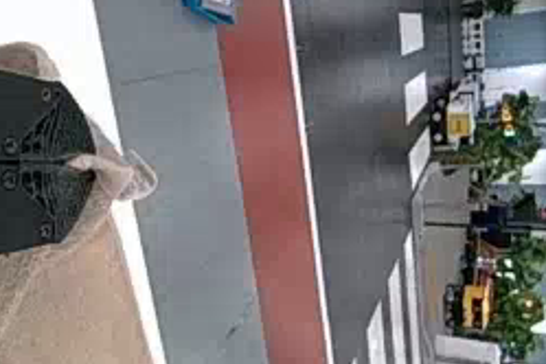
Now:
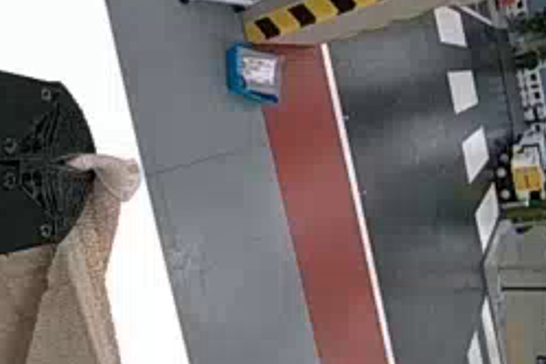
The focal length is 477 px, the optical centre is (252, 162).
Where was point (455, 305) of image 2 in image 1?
[382, 236]
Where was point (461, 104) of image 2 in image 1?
[408, 46]
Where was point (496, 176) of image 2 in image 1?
[432, 120]
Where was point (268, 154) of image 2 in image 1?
[220, 78]
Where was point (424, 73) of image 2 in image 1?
[376, 11]
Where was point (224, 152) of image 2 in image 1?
[175, 72]
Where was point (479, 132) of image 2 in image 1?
[421, 76]
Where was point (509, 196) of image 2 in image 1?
[441, 139]
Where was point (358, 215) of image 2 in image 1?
[302, 147]
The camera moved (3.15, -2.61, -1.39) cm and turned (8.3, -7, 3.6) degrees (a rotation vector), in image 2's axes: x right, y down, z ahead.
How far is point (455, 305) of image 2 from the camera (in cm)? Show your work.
Same point in image 1: (382, 236)
Lens distortion: small
Without the rotation = (382, 236) rotated by (-8.3, 7, -3.6) degrees = (460, 303)
Parallax in x = 460 - 455 = 5 px, too small to triangulate
Estimated depth ≈ 465.8 cm
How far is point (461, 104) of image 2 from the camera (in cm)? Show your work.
Same point in image 1: (408, 46)
Lens distortion: small
Without the rotation = (408, 46) rotated by (-8.3, 7, -3.6) degrees = (465, 102)
Parallax in x = 465 - 461 = 4 px, too small to triangulate
Estimated depth ≈ 651.0 cm
